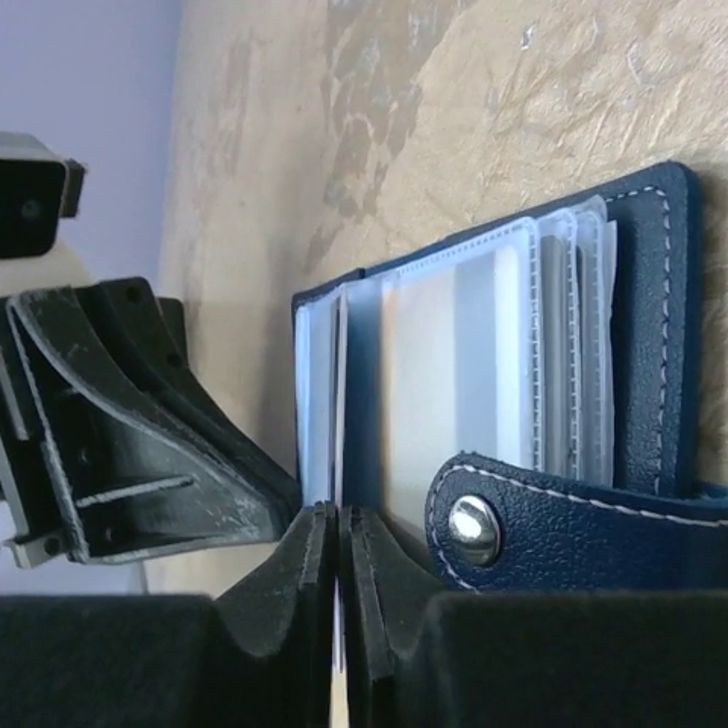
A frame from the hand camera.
### which way to nudge the arm for the card holder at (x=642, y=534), left or right
right

